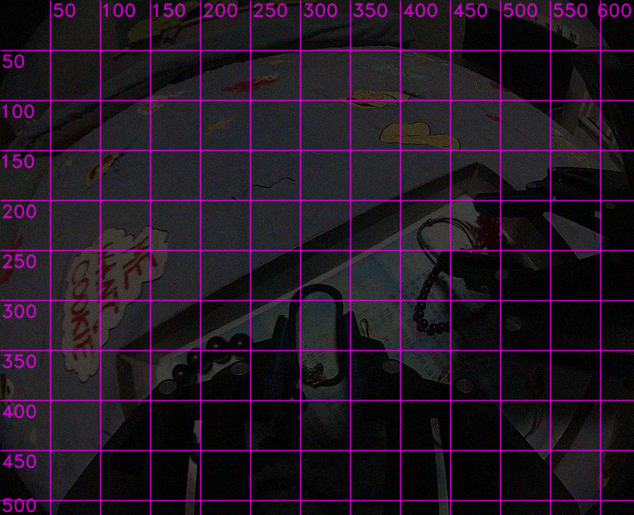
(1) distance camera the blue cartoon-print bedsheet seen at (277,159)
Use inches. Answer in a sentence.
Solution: The blue cartoon-print bedsheet seen at (277,159) is at a depth of 8.9 in.
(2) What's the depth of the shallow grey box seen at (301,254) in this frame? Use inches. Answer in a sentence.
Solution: The camera sees the shallow grey box seen at (301,254) at a depth of 5.1 in.
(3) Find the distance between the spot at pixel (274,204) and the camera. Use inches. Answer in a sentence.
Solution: The distance between the lens and the spot at pixel (274,204) is 7.4 in.
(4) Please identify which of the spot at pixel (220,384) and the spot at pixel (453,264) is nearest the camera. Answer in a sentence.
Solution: Looking at the spot at pixel (220,384) and the spot at pixel (453,264), what sits nearer the lens is the spot at pixel (220,384).
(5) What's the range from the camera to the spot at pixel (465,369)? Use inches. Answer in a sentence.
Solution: By my estimate, the spot at pixel (465,369) is 4.4 in from the camera.
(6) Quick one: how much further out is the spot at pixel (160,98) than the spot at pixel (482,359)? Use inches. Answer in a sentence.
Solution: Subtracting the depth of the spot at pixel (482,359) from that of the spot at pixel (160,98) gives 13.7 in.
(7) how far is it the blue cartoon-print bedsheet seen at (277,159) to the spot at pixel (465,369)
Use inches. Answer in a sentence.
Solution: The distance from the blue cartoon-print bedsheet seen at (277,159) to the spot at pixel (465,369) is 9.2 in.
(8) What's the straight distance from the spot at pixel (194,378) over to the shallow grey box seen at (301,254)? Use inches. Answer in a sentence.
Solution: The direct distance between the spot at pixel (194,378) and the shallow grey box seen at (301,254) works out to 3.8 in.
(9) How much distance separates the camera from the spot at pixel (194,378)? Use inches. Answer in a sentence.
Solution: Measured from the camera, the spot at pixel (194,378) is 4.7 in away.
